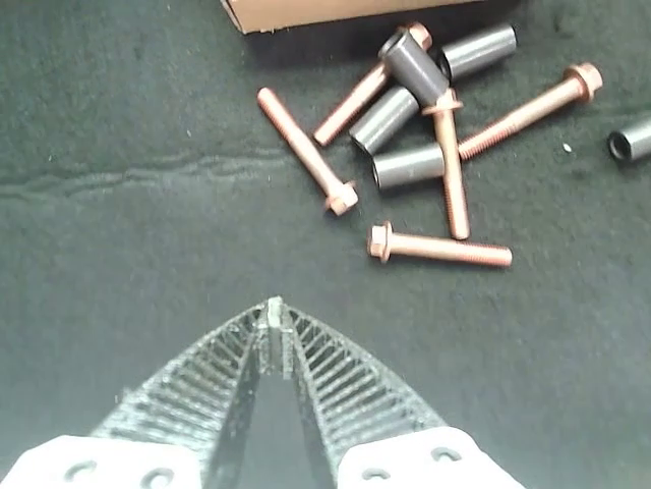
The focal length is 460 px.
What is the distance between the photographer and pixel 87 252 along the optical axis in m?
0.251

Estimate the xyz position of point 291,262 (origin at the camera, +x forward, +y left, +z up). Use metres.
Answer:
(0.248, 0.018, -0.010)

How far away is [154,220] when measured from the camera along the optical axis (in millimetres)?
249

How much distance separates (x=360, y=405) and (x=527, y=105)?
0.196 metres

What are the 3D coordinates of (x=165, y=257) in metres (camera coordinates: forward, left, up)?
(0.250, 0.087, -0.008)

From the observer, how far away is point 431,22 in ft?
0.776

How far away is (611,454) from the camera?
24.9 centimetres

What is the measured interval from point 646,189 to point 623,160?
0.065 ft

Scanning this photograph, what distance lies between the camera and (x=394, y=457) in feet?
0.252

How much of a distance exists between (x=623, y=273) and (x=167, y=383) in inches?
9.45

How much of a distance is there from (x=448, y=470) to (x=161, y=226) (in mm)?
210

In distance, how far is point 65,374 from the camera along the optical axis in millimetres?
257

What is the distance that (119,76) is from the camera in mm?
244

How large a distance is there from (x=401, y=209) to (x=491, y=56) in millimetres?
86

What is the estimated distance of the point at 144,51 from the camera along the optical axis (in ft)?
0.796

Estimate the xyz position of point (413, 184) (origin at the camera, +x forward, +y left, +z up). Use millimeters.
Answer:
(242, -47, 31)

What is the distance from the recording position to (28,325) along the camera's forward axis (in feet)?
0.839

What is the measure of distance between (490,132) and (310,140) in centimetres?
9.2
